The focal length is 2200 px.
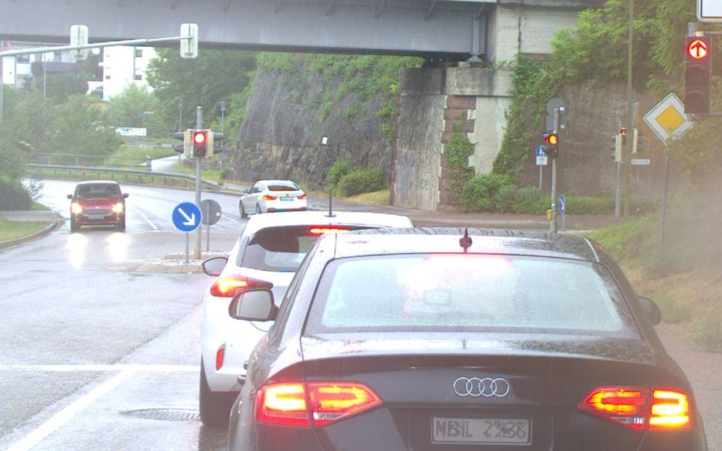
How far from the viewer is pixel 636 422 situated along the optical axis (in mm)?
7486

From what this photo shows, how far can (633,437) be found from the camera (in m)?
7.42

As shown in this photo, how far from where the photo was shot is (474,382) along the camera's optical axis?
743 centimetres

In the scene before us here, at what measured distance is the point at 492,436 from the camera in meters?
7.41

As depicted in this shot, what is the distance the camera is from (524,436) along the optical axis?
7412 mm

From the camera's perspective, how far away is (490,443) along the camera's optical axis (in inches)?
292

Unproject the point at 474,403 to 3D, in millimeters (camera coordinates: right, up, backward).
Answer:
(383, -595, -7432)

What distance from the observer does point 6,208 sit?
72.3 m

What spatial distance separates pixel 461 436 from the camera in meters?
7.41

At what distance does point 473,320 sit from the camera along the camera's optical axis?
296 inches
